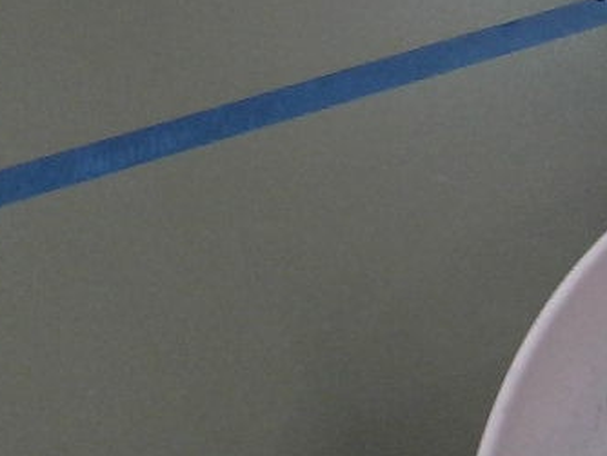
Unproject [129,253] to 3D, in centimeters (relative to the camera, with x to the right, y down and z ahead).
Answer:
(-4.1, 0.6, 21.0)

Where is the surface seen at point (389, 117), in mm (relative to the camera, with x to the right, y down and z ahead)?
(23, -29, 222)

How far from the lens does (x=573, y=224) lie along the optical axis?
0.208 m

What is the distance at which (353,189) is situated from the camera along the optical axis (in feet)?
0.703

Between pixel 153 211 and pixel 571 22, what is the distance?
0.415ft

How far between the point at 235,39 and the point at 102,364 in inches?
3.64

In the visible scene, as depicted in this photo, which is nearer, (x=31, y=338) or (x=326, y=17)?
(x=31, y=338)

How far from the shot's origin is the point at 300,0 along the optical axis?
23.8 cm

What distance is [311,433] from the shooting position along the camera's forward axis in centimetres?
19.2

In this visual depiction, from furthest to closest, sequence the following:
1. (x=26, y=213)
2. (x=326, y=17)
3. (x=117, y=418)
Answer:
1. (x=326, y=17)
2. (x=26, y=213)
3. (x=117, y=418)

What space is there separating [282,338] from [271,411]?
0.054 ft

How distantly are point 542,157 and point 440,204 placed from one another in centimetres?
3.1

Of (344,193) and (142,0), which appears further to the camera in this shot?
(142,0)

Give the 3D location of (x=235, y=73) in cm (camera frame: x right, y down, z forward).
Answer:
(-1.8, -4.2, 22.9)

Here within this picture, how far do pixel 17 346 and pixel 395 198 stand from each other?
0.307ft

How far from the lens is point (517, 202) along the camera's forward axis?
8.31 inches

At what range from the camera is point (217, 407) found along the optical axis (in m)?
0.195

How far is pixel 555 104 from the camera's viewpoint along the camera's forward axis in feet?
0.727

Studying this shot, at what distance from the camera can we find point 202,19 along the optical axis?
9.32 inches

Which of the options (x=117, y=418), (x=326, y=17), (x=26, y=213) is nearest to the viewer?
(x=117, y=418)

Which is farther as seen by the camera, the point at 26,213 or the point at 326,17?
the point at 326,17

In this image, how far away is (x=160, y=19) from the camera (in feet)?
0.778

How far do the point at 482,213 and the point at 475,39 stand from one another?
5.3 cm
